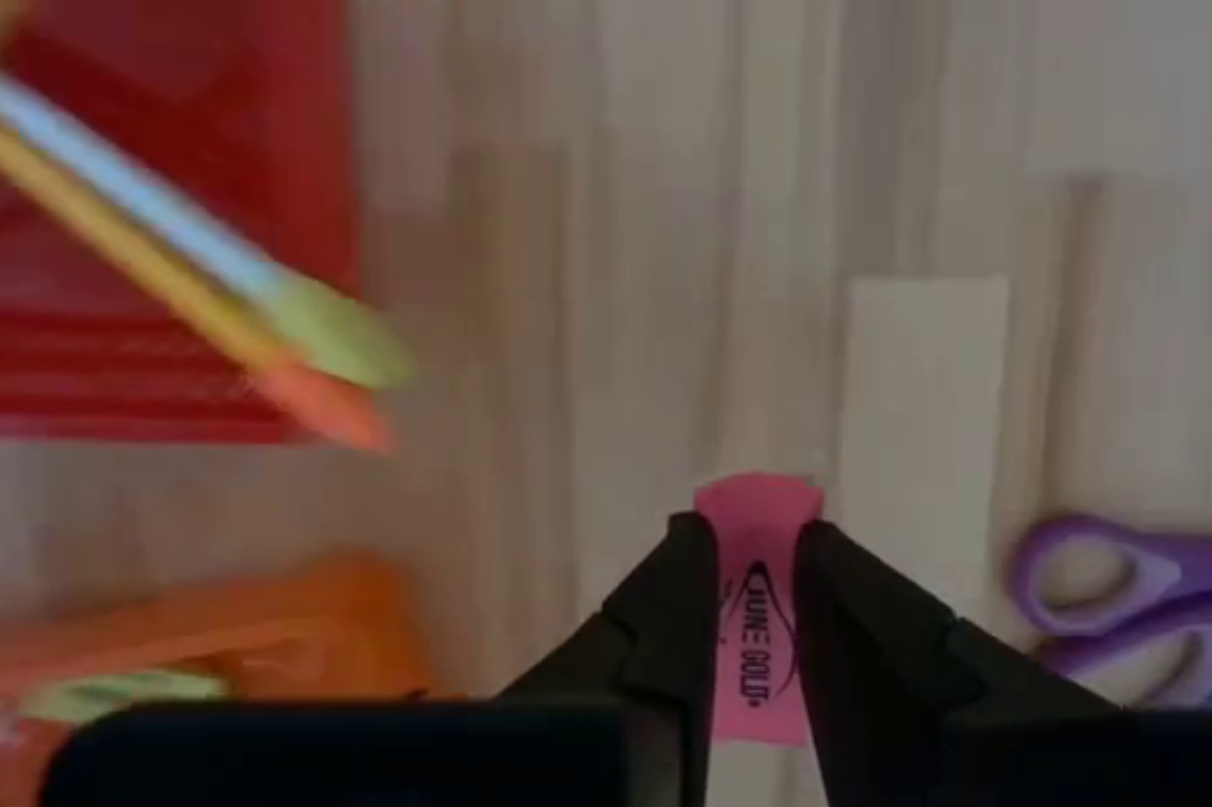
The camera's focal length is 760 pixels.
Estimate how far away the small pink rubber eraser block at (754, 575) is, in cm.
10.3
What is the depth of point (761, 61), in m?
0.172
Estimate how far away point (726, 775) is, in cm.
22.0
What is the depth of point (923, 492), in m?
0.203
